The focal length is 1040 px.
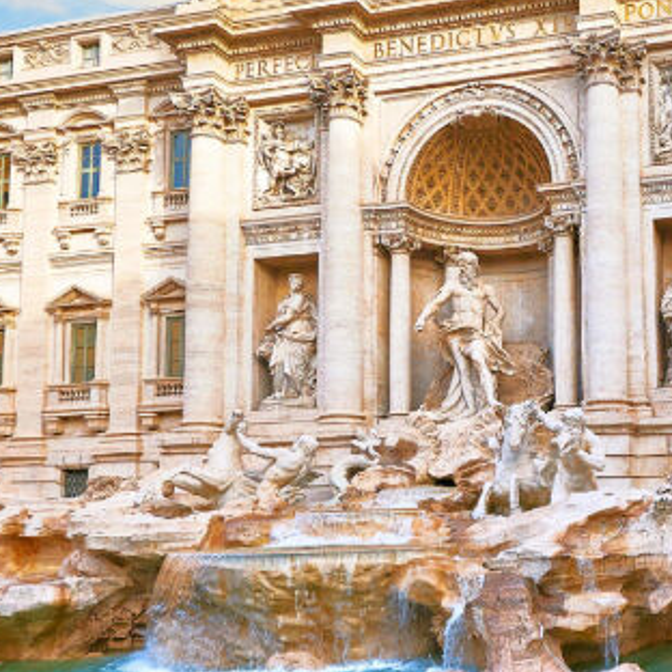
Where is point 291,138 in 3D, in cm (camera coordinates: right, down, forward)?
(-93, -452, 2436)

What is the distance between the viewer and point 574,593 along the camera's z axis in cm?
1127

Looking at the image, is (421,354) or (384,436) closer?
(384,436)

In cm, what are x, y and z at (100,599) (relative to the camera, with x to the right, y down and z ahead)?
(-302, 347, 1450)

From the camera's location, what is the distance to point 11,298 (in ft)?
90.4

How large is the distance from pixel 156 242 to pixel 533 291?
916 cm

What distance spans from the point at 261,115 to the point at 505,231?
624cm

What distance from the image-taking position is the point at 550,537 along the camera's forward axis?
461 inches

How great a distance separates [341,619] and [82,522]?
4445mm

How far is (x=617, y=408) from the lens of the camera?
19179mm

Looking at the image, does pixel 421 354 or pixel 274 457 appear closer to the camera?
pixel 274 457

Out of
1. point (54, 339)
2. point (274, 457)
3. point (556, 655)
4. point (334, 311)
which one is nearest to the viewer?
point (556, 655)

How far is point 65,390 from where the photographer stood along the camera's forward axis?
26419mm

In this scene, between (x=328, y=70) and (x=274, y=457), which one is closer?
(x=274, y=457)

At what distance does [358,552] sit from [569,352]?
30.2ft

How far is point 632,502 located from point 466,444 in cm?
604

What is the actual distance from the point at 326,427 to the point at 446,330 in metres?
3.23

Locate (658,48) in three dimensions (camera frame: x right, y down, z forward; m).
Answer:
(6.57, -5.91, 20.52)

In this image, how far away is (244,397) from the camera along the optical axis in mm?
23694

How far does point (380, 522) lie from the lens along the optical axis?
14370 millimetres

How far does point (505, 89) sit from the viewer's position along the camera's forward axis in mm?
21872

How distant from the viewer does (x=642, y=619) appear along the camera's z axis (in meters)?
11.7

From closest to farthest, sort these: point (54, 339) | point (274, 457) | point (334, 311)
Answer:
1. point (274, 457)
2. point (334, 311)
3. point (54, 339)
